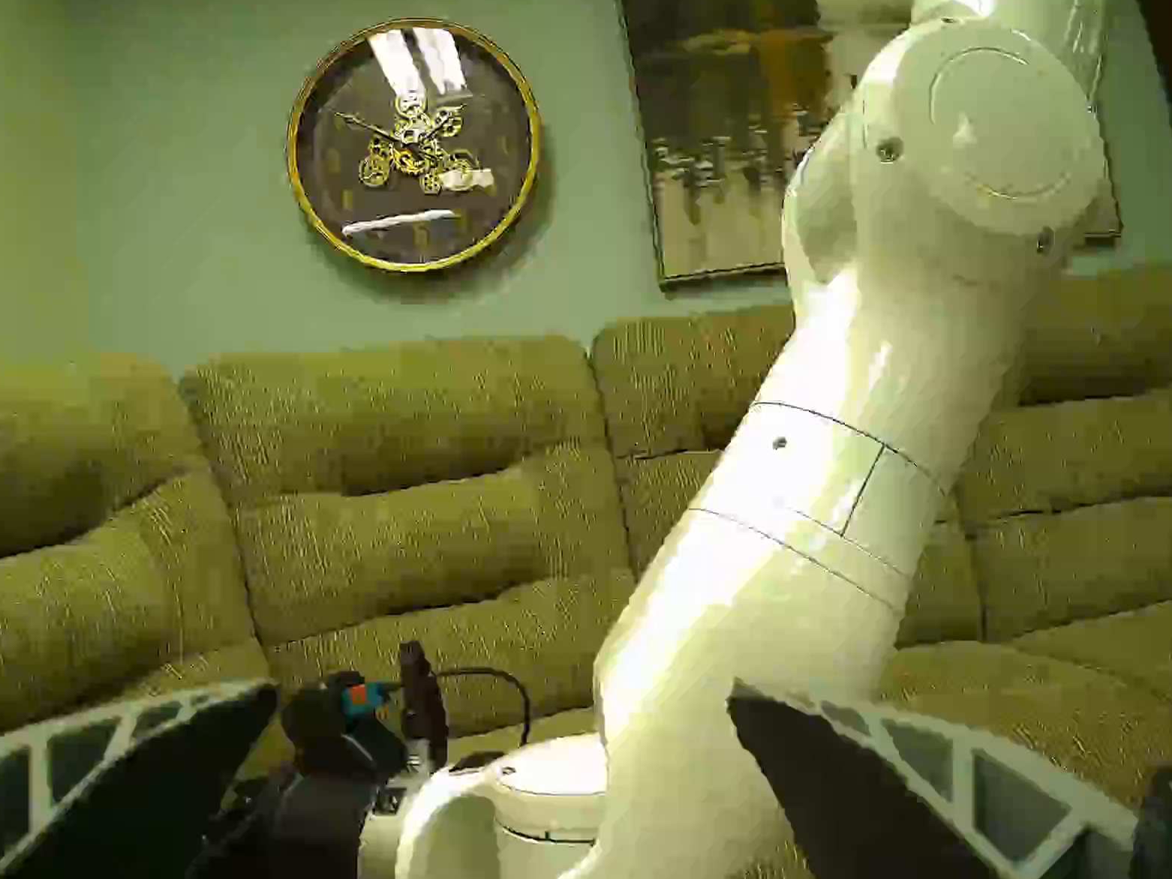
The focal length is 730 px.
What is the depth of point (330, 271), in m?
1.745
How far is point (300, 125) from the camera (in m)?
1.641
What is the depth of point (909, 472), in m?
0.248
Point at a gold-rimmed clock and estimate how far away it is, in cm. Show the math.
Position in the image: (412, 127)
Edge pixels: (287, 145), (539, 145)
Size in the image = 539 - 287 = 252 px
Real size: about 59.2 cm
Depth = focal length * real size / size in the image = 730 * 59.2 / 252 = 171.5 cm
